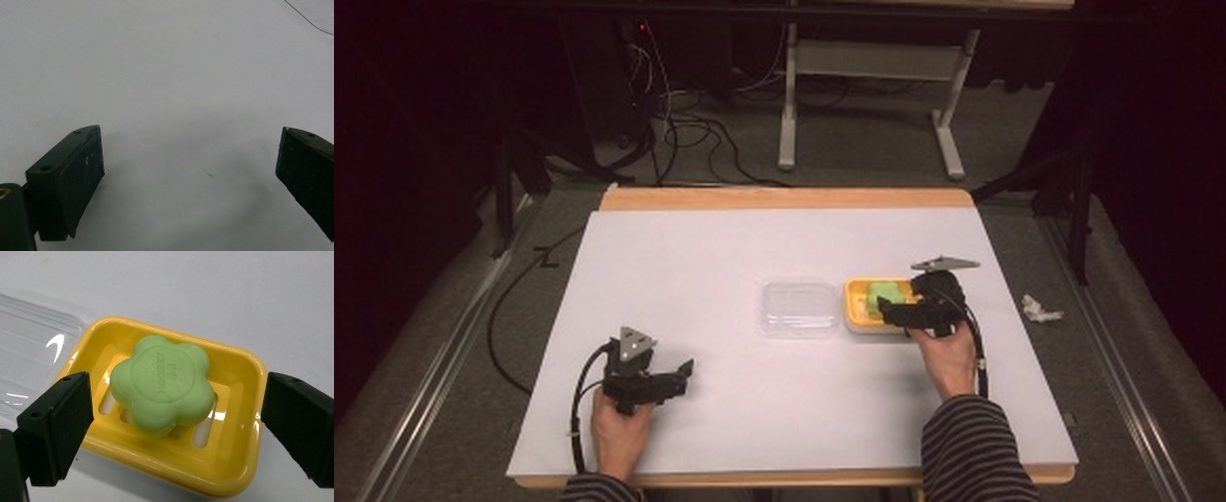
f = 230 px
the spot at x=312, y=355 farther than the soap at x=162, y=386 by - 6.8 centimeters
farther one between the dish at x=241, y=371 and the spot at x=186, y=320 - the spot at x=186, y=320
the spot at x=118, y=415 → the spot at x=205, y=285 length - 16.1 centimeters
